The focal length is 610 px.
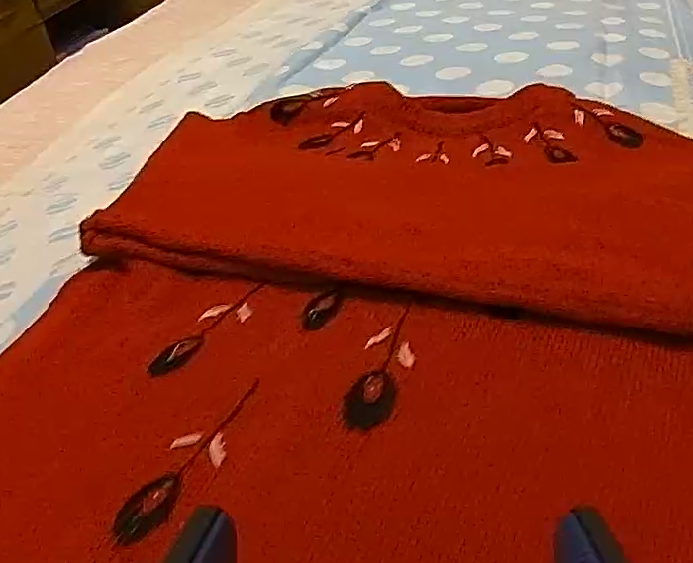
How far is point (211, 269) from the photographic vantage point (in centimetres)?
31.5

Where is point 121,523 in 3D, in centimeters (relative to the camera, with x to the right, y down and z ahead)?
(-8.0, 8.1, 19.0)

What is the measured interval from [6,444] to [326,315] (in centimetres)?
15.8

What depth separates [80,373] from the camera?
270 millimetres

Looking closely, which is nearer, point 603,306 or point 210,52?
point 603,306

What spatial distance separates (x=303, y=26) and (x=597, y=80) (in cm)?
39.2

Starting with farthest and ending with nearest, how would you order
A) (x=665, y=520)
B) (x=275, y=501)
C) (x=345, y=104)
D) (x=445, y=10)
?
(x=445, y=10) > (x=345, y=104) > (x=275, y=501) > (x=665, y=520)

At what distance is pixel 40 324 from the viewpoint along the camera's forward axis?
0.317 m

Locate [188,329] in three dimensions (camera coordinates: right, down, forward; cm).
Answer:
(-7.4, 2.2, 28.1)

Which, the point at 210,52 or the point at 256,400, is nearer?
the point at 256,400

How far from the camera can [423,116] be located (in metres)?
0.419

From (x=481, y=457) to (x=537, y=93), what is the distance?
29.8 cm

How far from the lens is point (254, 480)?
0.648 ft

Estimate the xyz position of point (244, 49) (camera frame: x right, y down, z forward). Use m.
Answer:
(-0.124, -0.278, 0.688)

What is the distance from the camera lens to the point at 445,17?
654mm

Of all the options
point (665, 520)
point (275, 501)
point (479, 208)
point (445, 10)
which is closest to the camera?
point (665, 520)

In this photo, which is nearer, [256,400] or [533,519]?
[533,519]

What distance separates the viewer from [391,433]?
0.669 feet

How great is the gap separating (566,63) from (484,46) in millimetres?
96

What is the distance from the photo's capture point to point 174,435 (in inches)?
8.78

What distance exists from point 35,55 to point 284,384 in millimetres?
1974

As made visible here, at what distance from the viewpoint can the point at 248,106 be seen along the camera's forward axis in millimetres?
529

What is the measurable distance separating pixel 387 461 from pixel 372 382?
40 millimetres
